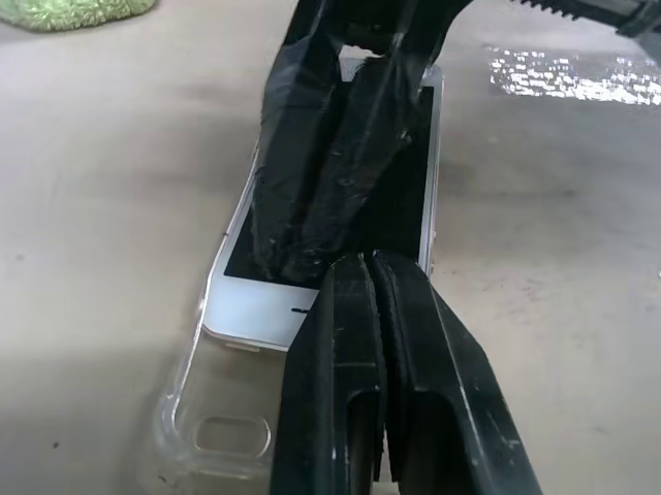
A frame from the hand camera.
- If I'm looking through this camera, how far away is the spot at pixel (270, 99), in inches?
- around 3.9 inches
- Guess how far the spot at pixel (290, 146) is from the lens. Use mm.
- around 93 millimetres
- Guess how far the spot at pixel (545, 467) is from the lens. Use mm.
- around 84 millimetres
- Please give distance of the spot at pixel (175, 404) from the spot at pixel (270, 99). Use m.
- around 0.074 metres
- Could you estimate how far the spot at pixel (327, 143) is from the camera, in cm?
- around 9.4 centimetres
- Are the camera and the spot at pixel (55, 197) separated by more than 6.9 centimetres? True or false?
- true
